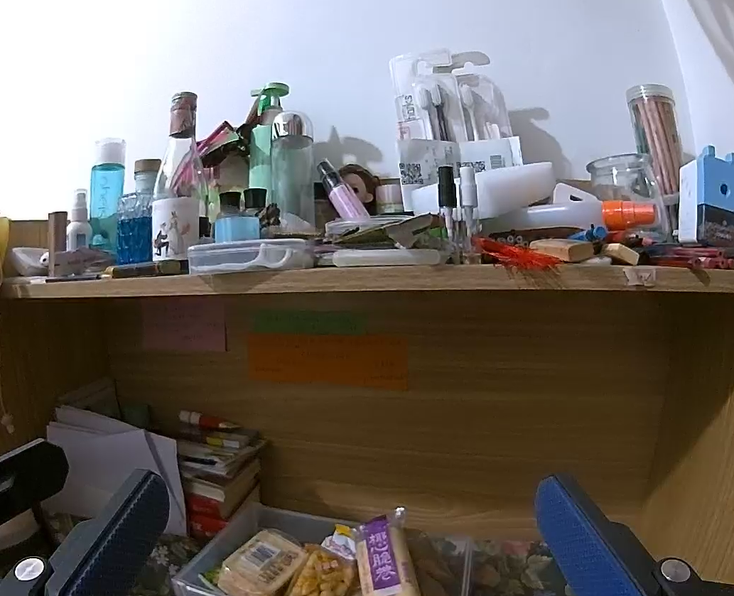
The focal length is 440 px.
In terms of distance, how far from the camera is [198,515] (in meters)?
0.466

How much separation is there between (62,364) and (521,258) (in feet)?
1.927

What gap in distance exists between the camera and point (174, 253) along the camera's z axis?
347 millimetres

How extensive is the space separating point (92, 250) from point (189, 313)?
0.635ft

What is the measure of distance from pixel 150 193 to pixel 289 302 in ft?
0.709

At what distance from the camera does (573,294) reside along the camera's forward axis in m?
0.444

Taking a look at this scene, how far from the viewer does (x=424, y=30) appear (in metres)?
0.472

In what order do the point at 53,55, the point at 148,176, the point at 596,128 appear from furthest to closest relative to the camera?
the point at 53,55 > the point at 596,128 > the point at 148,176

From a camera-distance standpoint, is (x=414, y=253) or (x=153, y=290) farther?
(x=153, y=290)

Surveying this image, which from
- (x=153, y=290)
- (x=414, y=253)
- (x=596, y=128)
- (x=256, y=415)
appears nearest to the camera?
(x=414, y=253)

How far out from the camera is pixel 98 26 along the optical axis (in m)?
0.594

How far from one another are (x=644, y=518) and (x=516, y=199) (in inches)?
16.52

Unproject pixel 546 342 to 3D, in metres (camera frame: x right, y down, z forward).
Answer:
(0.200, 0.045, 0.456)

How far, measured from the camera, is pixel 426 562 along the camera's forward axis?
1.119 feet

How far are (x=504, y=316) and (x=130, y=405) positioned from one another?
1.807ft

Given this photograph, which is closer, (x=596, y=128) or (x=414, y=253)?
(x=414, y=253)

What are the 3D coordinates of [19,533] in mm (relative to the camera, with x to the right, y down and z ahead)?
(-399, 254, 326)

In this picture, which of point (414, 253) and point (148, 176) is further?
point (148, 176)

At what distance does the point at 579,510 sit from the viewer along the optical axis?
83mm

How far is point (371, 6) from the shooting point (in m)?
0.483

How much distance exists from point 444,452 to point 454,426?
0.036 m

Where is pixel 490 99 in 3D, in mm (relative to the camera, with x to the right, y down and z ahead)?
(129, -211, 414)

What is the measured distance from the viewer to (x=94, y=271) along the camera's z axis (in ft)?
1.273
